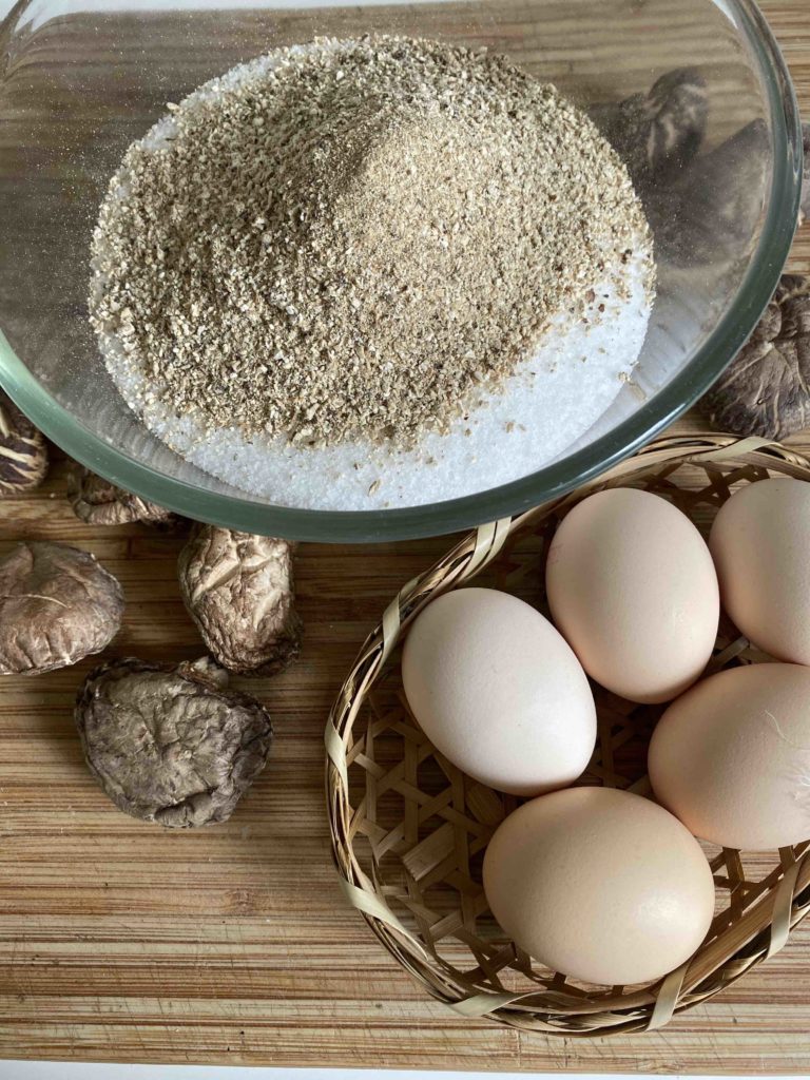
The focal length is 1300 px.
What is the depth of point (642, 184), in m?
0.332
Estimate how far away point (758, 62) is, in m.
0.313
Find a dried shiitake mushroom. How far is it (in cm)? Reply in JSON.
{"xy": [171, 739], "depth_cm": 34.4}
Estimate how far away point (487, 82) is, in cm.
33.5
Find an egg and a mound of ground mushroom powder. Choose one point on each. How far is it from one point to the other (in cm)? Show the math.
Egg: pixel (598, 885), depth ~ 29.9 cm
Mound of ground mushroom powder: pixel (370, 274), depth ~ 30.0 cm
Gap in the image plane ~ 15.0 cm
Depth gap = 30.0 - 29.9 = 0.1 cm
Straight-line distance = sqrt(gap in the image plane**2 + depth gap**2) = sqrt(15.0**2 + 0.1**2) = 15.0 cm
